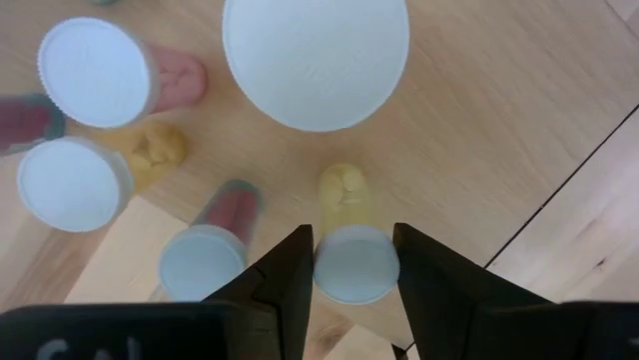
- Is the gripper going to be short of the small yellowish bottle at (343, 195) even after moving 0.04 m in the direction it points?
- no
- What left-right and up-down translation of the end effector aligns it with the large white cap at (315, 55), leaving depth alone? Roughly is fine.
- 0.01 m to the left, then 0.06 m up
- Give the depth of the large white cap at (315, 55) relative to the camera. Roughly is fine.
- 0.08 m
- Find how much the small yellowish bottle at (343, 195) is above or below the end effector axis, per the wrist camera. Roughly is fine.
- 0.01 m up
